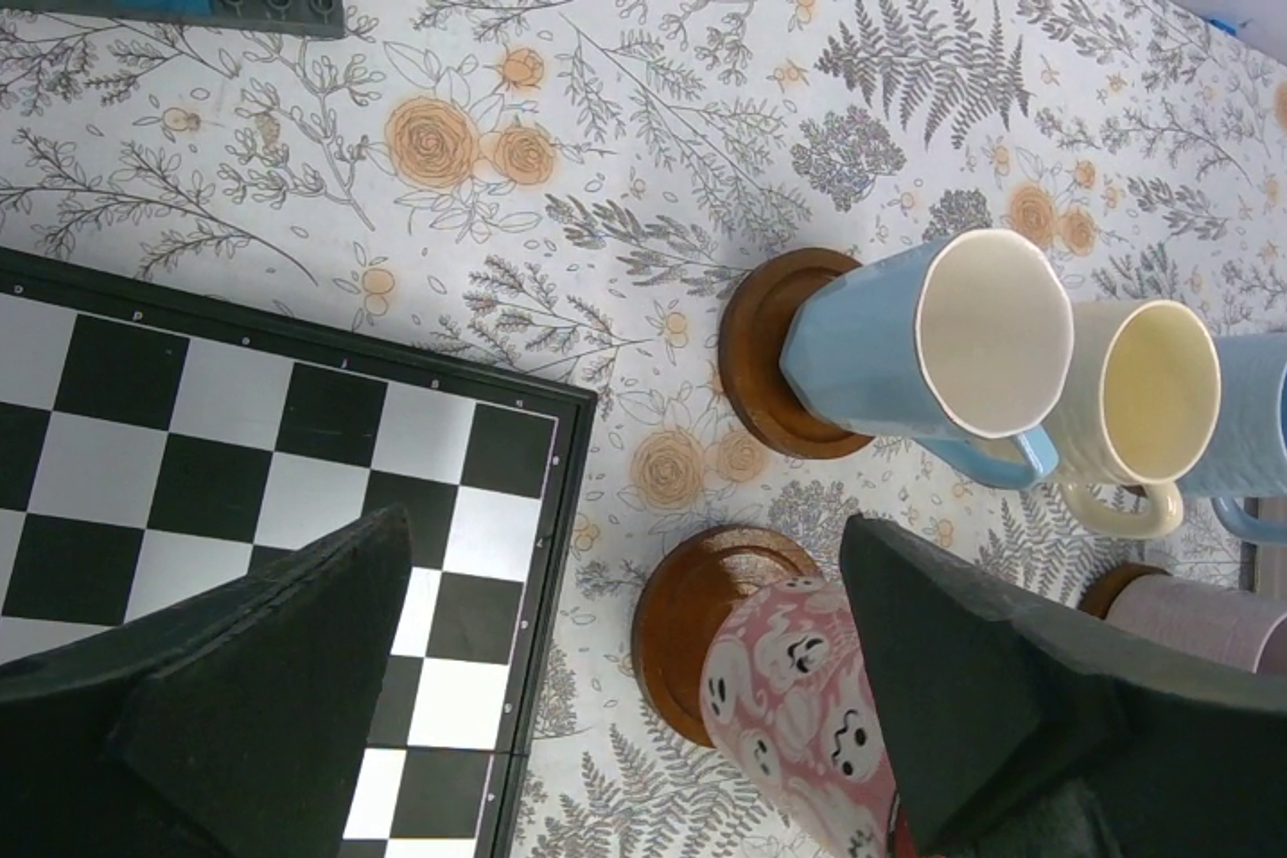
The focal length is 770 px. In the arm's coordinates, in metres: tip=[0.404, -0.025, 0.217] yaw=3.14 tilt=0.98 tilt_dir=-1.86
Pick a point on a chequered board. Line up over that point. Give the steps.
Chequered board: pixel (119, 453)
Going straight down, the gripper lands at: (458, 503)
Error right in the picture ≈ -0.119 m
Error up in the picture ≈ 0.018 m
Picture right, in the arm's axes = (cos(yaw), sin(yaw)) = (cos(3.14), sin(3.14)) = (-1.000, 0.002)
Picture up, in the arm's axes = (-sin(yaw), cos(yaw)) = (-0.002, -1.000)
Move = error right · picture right + error up · picture up = -0.119 · (-1.000, 0.002) + 0.018 · (-0.002, -1.000) = (0.119, -0.018) m
Target = tip + move = (0.404, -0.025) + (0.119, -0.018) = (0.523, -0.043) m
Length of the move = √(0.119² + (-0.018)²) = 0.120 m
Lined up to begin with (within 0.02 m)? 0.120 ≥ 0.02, so no
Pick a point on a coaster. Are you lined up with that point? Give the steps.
Coaster: pixel (727, 560)
Going straight down, the gripper lands at: (458, 503)
Error right in the picture ≈ 0.131 m
Error up in the picture ≈ -0.030 m
Picture right, in the arm's axes = (cos(yaw), sin(yaw)) = (cos(3.14), sin(3.14)) = (-1.000, 0.002)
Picture up, in the arm's axes = (-sin(yaw), cos(yaw)) = (-0.002, -1.000)
Move = error right · picture right + error up · picture up = 0.131 · (-1.000, 0.002) + (-0.030) · (-0.002, -1.000) = (-0.131, 0.030) m
Target = tip + move = (0.404, -0.025) + (-0.131, 0.030) = (0.273, 0.005) m
Length of the move = √((-0.131)² + 0.030²) = 0.134 m
Lined up (within 0.02 m)? 0.134 ≥ 0.02, so no
